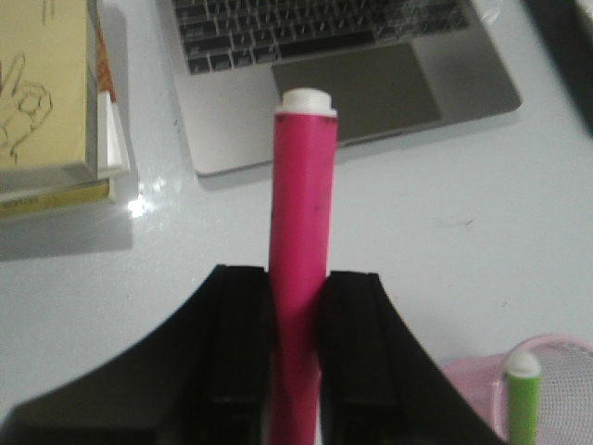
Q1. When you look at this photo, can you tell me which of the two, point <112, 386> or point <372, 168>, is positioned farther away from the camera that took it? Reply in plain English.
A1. Point <372, 168> is farther.

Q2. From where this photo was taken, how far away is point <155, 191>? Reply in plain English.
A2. About 36.0 cm.

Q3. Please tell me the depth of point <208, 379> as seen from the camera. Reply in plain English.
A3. Close to 7.8 cm.

